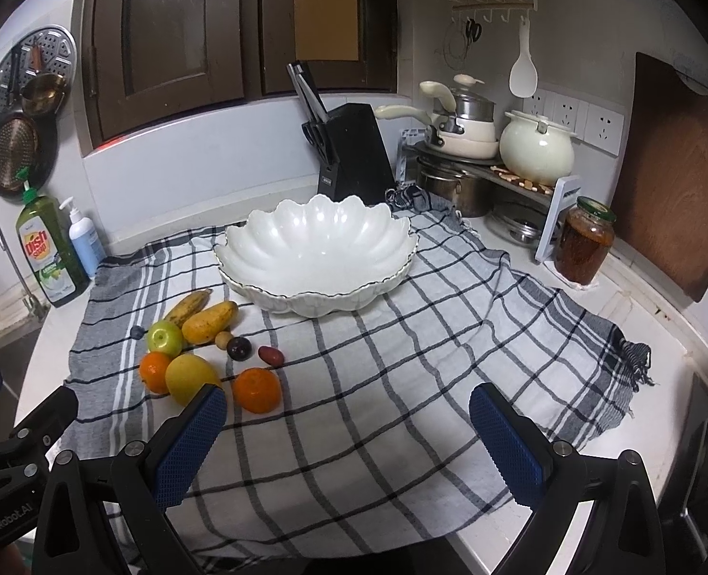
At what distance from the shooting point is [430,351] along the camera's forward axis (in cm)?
32.7

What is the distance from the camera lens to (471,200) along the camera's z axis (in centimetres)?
59.7

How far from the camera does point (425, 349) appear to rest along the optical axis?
329 millimetres

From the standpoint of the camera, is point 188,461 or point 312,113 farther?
point 312,113

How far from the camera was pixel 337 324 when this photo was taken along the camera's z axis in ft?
1.19

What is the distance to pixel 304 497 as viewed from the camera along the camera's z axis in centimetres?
19.9

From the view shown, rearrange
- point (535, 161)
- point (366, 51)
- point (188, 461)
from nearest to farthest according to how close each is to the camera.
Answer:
1. point (188, 461)
2. point (535, 161)
3. point (366, 51)

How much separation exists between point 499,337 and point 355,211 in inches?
12.38

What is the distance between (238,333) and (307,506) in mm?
227

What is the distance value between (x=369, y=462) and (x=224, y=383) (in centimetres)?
17.4

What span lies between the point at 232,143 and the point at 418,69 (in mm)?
497

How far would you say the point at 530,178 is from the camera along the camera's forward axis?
0.46 metres

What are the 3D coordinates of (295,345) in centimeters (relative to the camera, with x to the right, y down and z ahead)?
(-6.8, 6.7, 33.6)

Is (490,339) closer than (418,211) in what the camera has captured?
Yes

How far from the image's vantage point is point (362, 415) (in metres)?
0.26

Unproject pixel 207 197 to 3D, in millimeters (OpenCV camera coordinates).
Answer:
(-317, -199, 566)

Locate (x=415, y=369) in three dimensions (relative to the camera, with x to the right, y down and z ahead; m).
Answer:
(0.067, 0.089, 0.306)

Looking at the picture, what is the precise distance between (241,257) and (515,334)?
40.9cm

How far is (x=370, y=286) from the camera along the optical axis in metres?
0.31

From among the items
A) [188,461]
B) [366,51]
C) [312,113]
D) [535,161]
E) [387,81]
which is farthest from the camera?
[387,81]

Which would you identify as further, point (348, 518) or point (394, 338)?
point (394, 338)

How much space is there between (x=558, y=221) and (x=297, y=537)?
1.944 ft

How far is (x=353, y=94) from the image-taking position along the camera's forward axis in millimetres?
608
